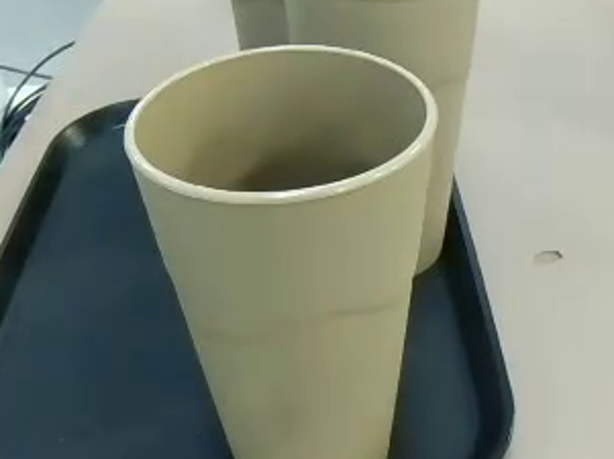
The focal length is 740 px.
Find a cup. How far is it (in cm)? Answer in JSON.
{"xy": [280, 160], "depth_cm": 25.7}
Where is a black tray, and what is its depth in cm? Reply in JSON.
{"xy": [72, 386], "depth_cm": 33.9}
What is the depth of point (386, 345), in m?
0.23
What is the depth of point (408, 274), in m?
0.22
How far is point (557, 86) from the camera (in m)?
0.54
